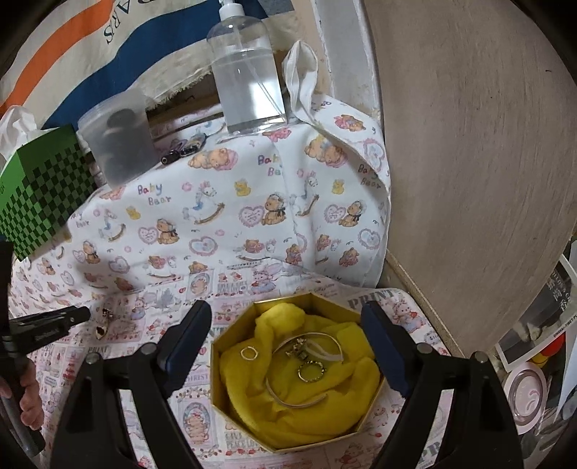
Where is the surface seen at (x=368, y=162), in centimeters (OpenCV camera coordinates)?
(7.5, -7.4, 18.5)

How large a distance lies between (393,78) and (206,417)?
12.95 inches

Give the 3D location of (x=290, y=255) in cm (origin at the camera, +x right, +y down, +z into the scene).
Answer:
(0.5, 1.6, 27.7)

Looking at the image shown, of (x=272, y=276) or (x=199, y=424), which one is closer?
(x=199, y=424)

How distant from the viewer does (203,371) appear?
0.525ft

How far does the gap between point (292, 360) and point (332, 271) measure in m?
0.178

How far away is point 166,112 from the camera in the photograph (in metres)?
0.273

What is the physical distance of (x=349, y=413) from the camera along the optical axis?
0.104 meters

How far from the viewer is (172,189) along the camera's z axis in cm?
19.5

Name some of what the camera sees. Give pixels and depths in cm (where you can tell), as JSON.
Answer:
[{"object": "green checkered box", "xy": [39, 201]}, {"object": "charm", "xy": [297, 350], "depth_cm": 16.2}, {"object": "clear pump bottle", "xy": [245, 83]}, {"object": "frosted plastic container", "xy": [115, 140], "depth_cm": 16.8}, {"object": "wooden panel", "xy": [469, 162], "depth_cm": 10.3}, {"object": "octagonal gold box", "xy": [230, 404], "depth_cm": 11.6}]

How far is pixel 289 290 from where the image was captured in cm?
23.2

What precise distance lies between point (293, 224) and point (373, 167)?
112 mm

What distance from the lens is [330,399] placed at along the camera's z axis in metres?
0.119

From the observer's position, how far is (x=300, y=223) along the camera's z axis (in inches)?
8.97

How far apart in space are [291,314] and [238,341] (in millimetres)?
48

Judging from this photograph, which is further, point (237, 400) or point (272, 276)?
point (272, 276)

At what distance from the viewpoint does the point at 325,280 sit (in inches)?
9.04
